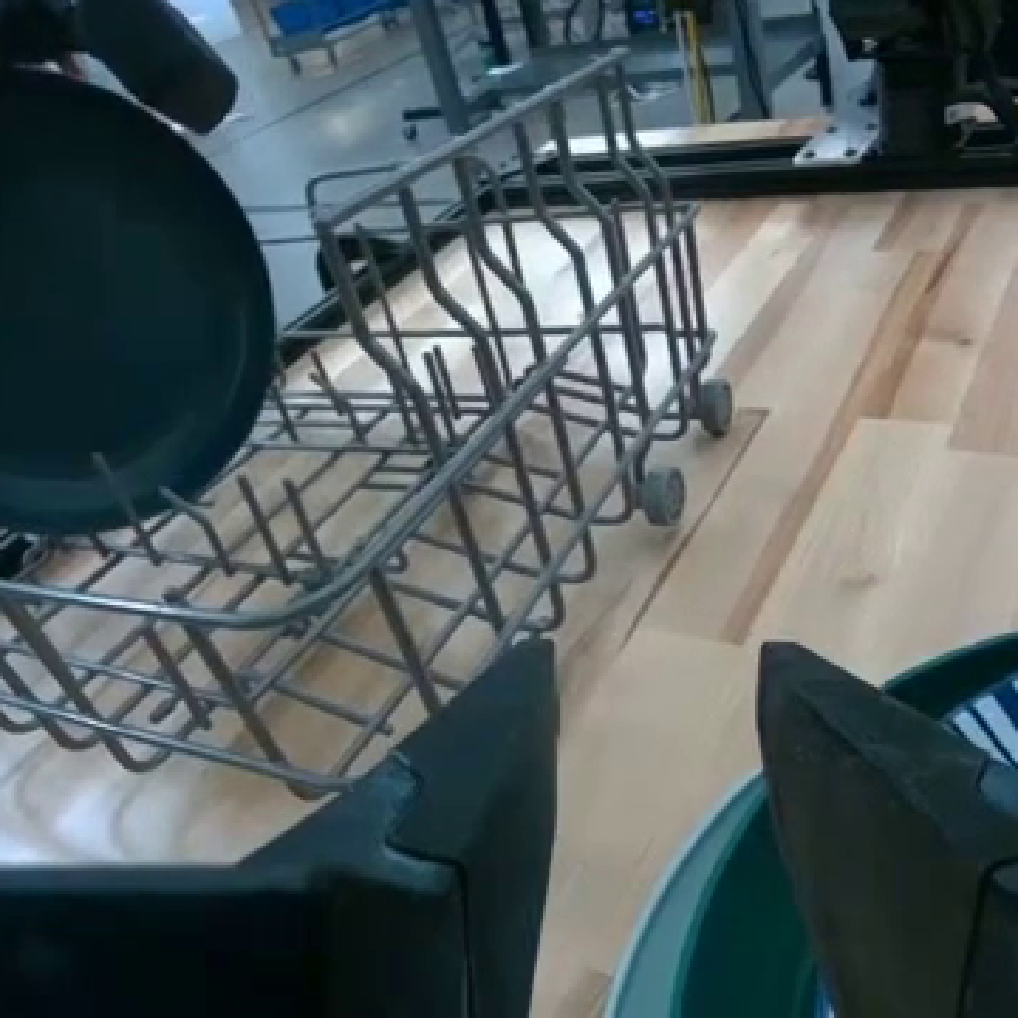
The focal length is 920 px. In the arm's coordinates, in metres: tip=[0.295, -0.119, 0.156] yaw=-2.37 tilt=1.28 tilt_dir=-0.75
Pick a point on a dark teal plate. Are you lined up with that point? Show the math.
Dark teal plate: at (26, 284)
Where the gripper would land, going straight down: below the image
Error right in the image: about -0.239 m
Error up in the image: about 0.273 m
Image right, in the arm's axes = (cos(yaw), sin(yaw)) = (cos(-2.37), sin(-2.37)) = (-0.717, -0.697)
Image up, in the arm's axes = (-sin(yaw), cos(yaw)) = (0.697, -0.717)
Move = error right * image right + error up * image up = -0.239 * (-0.717, -0.697) + 0.273 * (0.697, -0.717) = (0.362, -0.029) m
Target = tip + move = (0.295, -0.119) + (0.362, -0.029) = (0.657, -0.148) m
Distance to move = sqrt(0.362^2 + (-0.029)^2) = 0.363 m
Lined up (within 0.02 m)? 0.363 >= 0.02, so no
